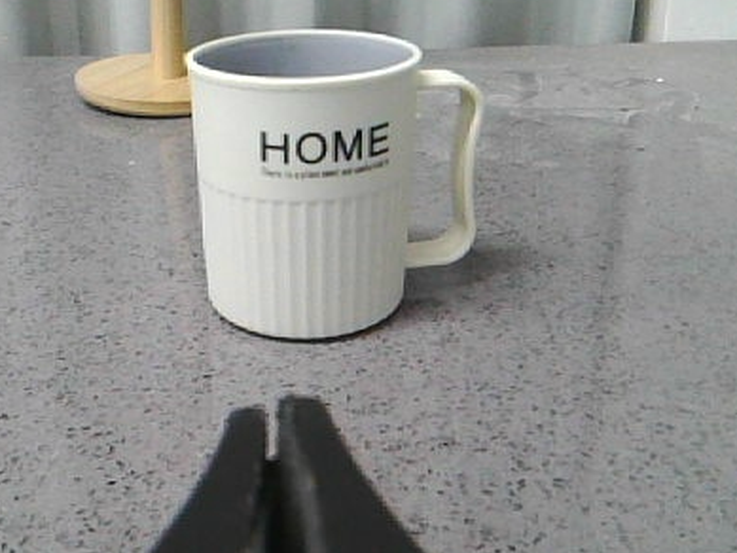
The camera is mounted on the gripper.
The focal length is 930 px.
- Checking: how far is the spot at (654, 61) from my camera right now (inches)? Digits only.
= 29.0
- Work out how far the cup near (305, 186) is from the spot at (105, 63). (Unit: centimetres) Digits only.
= 40.9
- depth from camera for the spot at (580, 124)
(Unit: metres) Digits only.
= 0.583
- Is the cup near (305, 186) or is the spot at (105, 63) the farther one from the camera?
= spot at (105, 63)
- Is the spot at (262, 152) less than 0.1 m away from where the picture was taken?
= Nope.
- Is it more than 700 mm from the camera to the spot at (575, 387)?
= Nope.
